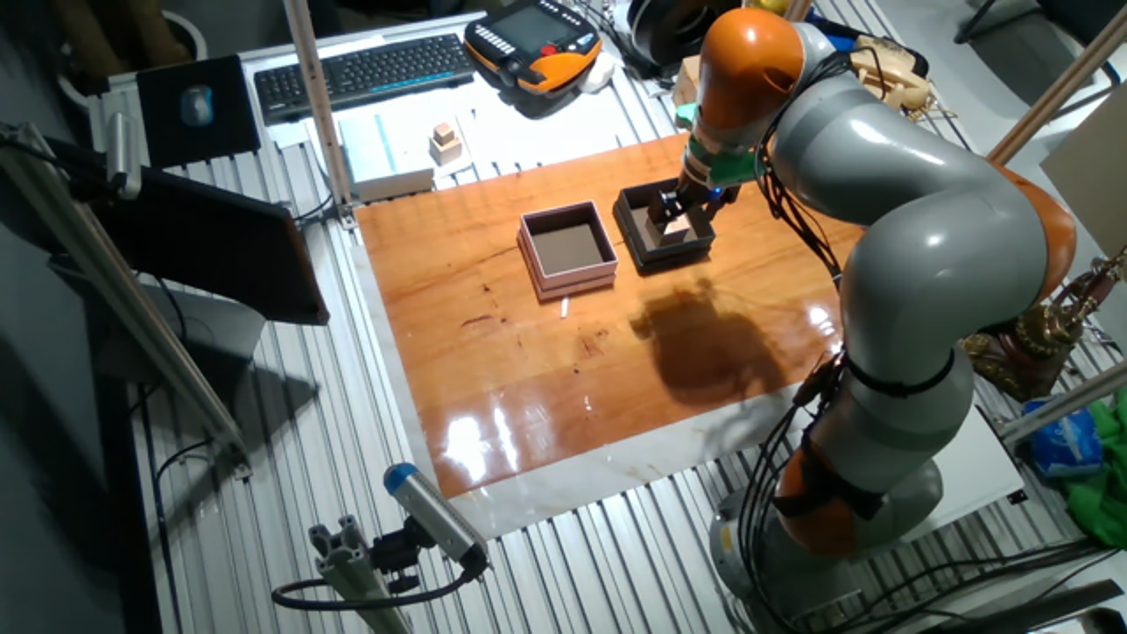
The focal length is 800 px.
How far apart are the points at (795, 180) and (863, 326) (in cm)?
20.5
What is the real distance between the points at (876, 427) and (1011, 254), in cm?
24.3
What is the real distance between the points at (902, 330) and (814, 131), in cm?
24.7
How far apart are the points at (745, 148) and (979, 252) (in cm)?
45.4
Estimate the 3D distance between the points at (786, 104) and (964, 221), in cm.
35.6
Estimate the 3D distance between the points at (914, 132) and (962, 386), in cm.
26.3
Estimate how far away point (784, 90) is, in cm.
98.4
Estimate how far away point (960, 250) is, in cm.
69.5
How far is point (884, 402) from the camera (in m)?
0.831
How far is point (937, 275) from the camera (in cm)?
69.3
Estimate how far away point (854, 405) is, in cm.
87.5
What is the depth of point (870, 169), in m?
0.817
